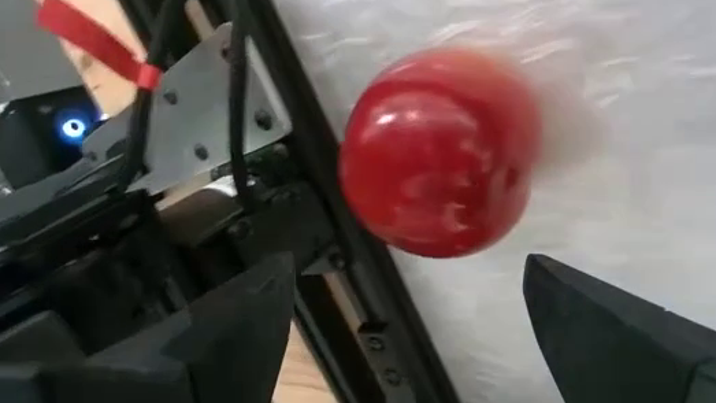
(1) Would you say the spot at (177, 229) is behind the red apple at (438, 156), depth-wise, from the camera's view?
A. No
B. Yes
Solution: B.
